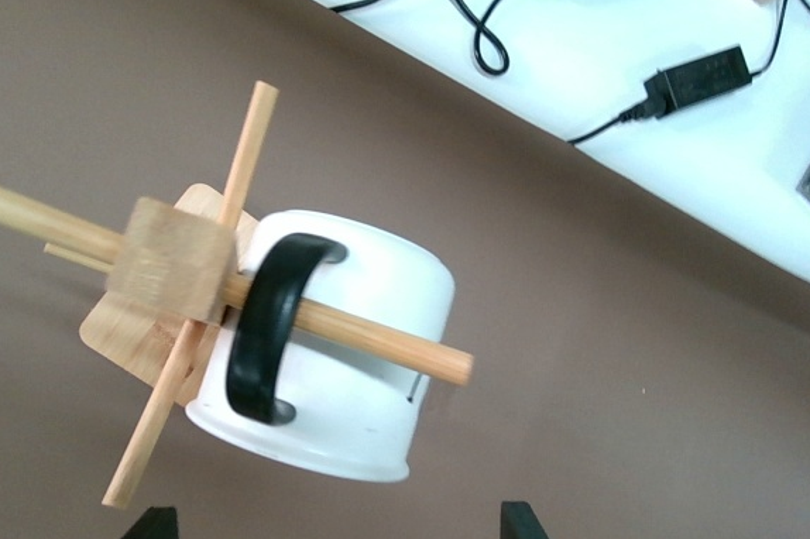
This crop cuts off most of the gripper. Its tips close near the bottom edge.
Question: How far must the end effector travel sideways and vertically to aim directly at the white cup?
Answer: 0.2 inches to the right / 1.1 inches up

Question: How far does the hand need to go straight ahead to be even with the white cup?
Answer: 1.2 inches

